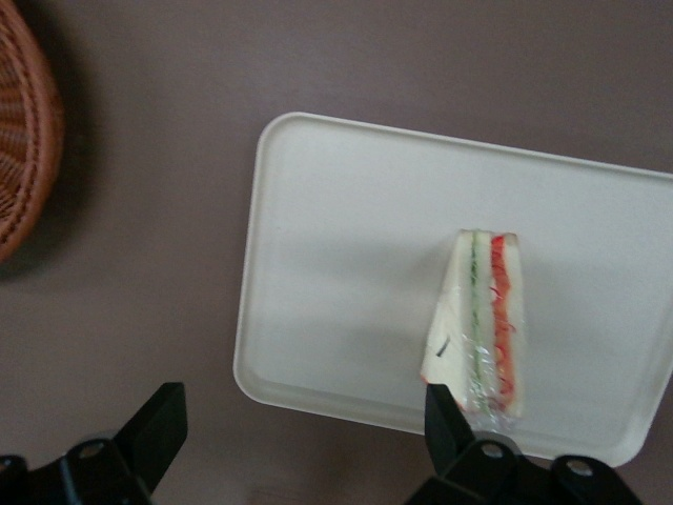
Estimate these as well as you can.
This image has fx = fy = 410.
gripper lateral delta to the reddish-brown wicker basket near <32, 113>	21.2 cm left
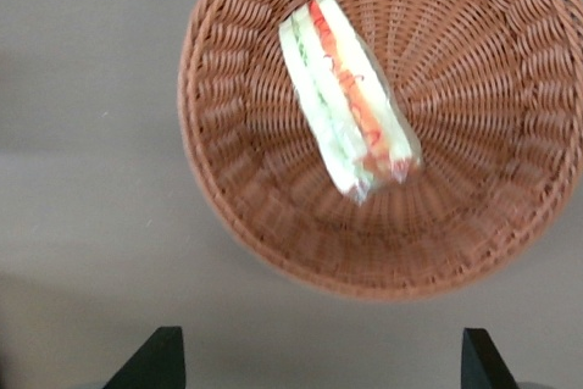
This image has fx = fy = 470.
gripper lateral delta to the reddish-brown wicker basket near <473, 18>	9.7 cm right
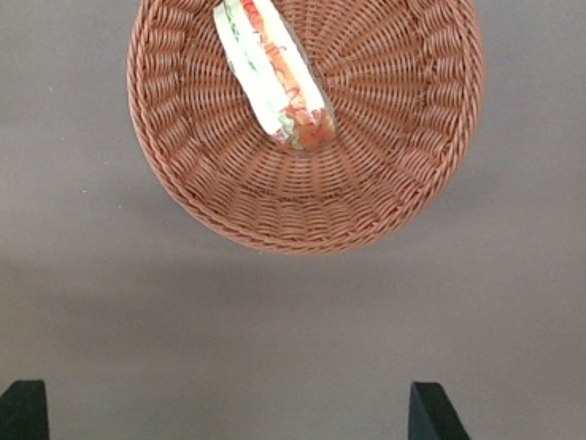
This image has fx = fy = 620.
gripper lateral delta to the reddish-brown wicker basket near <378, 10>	10.0 cm right
